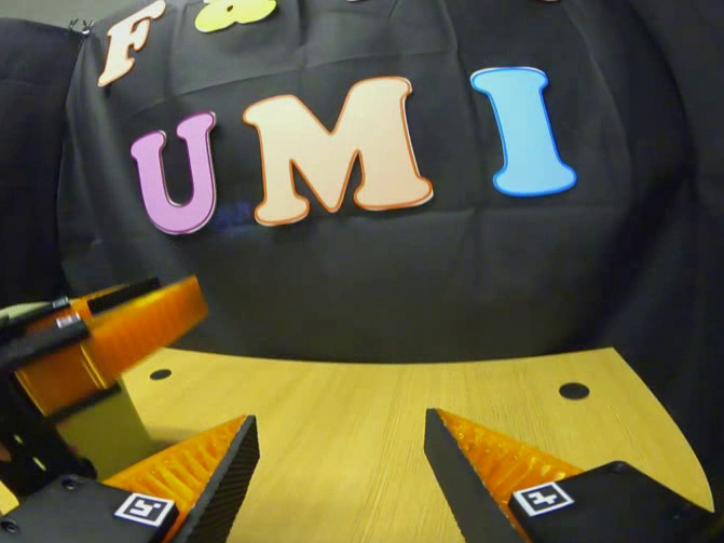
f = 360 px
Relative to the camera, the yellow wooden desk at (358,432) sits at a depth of 45.5 centimetres.
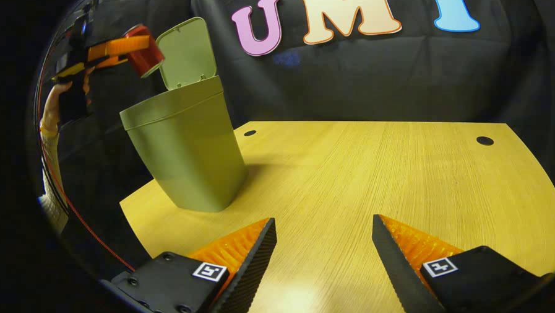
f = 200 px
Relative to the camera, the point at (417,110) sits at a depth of 54.5 centimetres.
